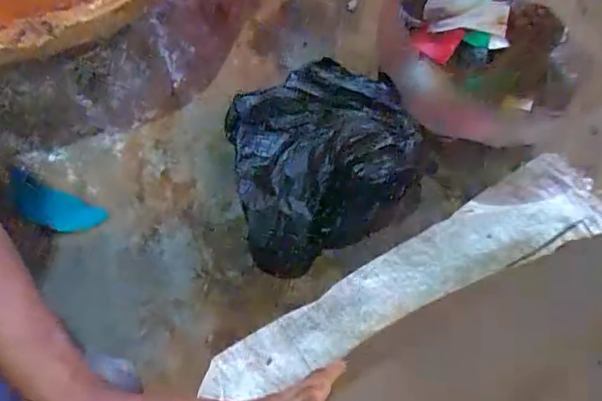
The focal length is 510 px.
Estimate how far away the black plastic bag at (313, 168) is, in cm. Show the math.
Endpoints: (240, 206), (421, 128)
True size ≈ 21.7 cm
Size in pixels = √((421 − 240)² + (206 − 128)²) = 197 px
Depth = focal length × true size ÷ size in pixels = 510 × 21.7 ÷ 197 = 56.2 cm
